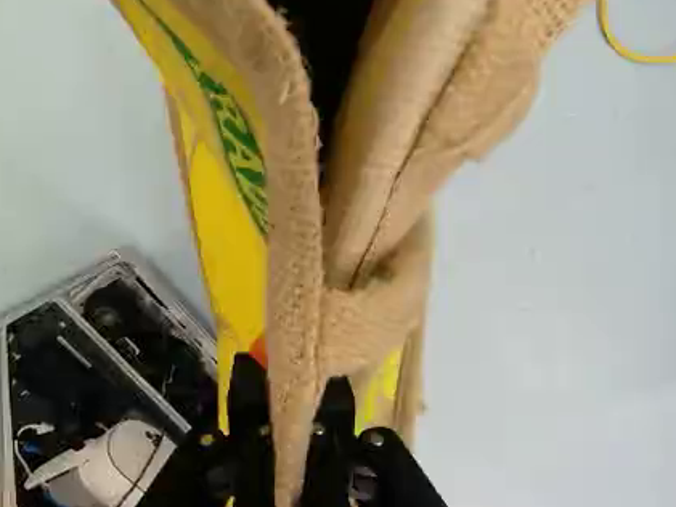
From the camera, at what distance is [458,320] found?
85.4 centimetres

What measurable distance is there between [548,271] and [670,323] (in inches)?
12.24

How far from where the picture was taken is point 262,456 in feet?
0.37

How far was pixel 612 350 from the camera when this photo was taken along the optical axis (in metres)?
0.91

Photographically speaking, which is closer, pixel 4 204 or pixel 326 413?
pixel 326 413

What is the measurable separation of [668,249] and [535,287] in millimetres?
274

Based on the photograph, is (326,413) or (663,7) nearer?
(326,413)

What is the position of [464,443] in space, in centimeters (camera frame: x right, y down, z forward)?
(30.0, 45.6, 92.9)

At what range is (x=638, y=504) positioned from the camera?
1.02m

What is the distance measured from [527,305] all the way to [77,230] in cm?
94.9

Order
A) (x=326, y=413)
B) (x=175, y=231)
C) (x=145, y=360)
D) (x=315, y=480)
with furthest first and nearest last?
(x=175, y=231) > (x=145, y=360) > (x=326, y=413) > (x=315, y=480)

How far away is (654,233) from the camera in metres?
0.85

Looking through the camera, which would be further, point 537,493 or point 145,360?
point 537,493

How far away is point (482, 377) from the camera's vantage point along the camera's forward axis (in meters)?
0.89

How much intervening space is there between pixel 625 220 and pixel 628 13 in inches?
14.65

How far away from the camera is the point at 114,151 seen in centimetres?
70.4

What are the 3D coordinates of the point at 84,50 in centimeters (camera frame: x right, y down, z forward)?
(-45.8, -36.8, 66.3)

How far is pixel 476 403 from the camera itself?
0.91m

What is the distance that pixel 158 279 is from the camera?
766 mm

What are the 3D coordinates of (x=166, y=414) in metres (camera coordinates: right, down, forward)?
(-0.236, 0.223, 0.491)

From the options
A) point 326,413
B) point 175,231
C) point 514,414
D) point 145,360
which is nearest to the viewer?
point 326,413

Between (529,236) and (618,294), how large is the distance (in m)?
0.24

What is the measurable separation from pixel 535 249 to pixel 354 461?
81.7 cm
